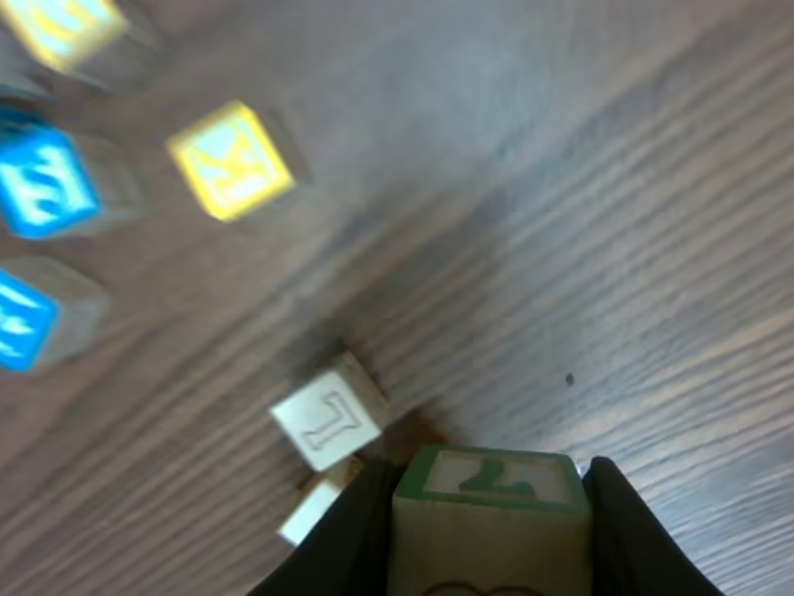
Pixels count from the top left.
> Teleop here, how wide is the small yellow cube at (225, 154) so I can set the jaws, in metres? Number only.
0.031
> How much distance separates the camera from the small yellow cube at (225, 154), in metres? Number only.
0.181
